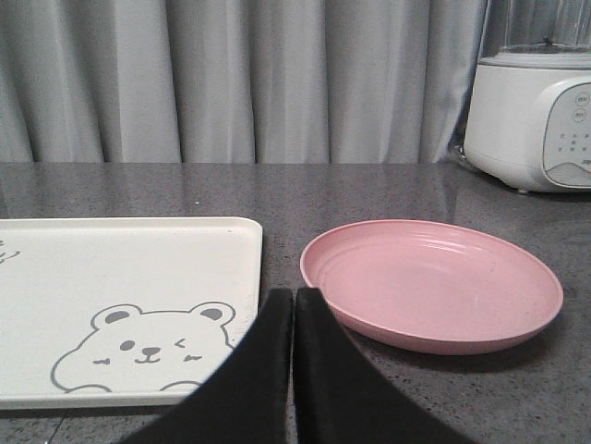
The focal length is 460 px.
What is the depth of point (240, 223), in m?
0.499
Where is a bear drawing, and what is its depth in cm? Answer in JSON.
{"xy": [136, 351], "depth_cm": 30.6}
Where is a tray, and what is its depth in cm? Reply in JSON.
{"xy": [419, 286], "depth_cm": 38.3}
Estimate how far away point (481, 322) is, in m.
0.336
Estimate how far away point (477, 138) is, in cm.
67.7
